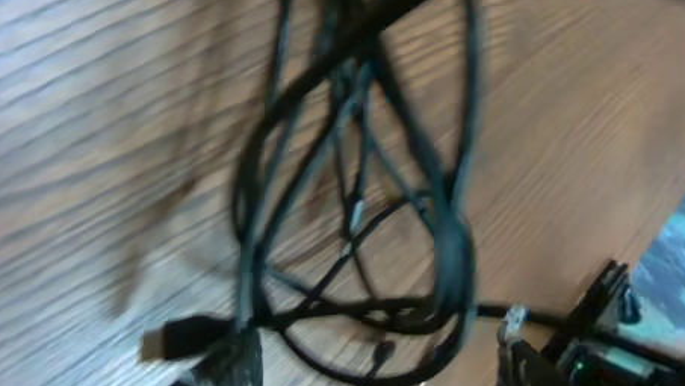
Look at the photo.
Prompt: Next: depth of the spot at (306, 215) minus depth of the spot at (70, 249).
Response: It's 6.6cm deeper.

